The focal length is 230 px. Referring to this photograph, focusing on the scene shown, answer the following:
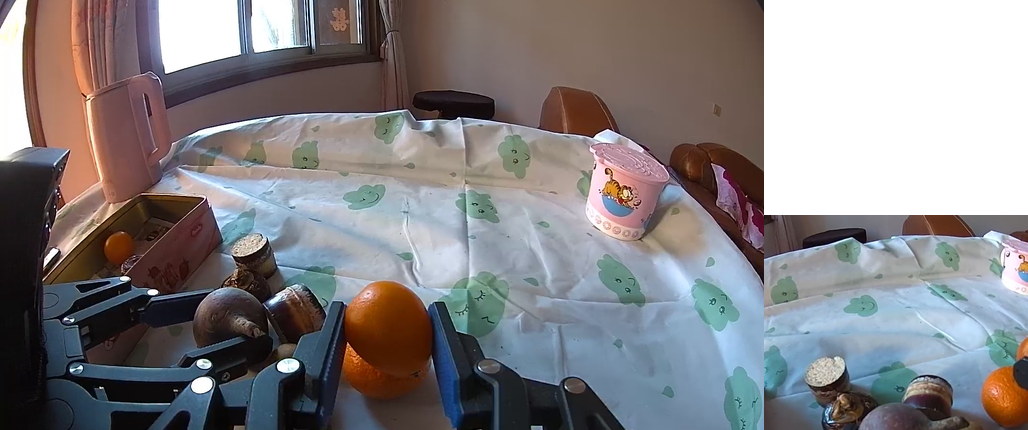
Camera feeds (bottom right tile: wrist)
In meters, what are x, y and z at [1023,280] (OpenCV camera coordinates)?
(0.218, -0.084, 0.342)

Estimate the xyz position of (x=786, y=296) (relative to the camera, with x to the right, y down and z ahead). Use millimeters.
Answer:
(-166, -46, 315)

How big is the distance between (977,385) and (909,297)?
17.3 cm

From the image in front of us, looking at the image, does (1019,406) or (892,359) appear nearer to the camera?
(1019,406)

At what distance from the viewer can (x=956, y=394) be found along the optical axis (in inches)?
6.53

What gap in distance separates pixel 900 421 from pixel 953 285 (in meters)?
0.297

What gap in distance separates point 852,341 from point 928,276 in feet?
0.676

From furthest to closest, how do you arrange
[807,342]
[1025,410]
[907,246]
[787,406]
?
1. [907,246]
2. [807,342]
3. [787,406]
4. [1025,410]

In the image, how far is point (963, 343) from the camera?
0.223 m

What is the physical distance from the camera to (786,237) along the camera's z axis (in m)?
1.916

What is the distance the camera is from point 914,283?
0.356 m

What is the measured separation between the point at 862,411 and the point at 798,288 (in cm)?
25.3

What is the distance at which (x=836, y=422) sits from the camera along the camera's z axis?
0.411 feet

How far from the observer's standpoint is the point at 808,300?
308mm

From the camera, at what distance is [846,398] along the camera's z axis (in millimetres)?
133

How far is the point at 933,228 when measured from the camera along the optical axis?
4.035 feet

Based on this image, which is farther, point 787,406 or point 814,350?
point 814,350

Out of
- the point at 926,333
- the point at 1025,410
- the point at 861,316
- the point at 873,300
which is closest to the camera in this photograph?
the point at 1025,410

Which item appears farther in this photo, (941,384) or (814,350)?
(814,350)

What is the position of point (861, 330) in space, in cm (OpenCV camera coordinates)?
(-3.7, 0.8, 24.3)

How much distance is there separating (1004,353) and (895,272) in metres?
0.219

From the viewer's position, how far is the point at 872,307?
0.291 metres

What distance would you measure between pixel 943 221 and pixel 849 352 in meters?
1.295
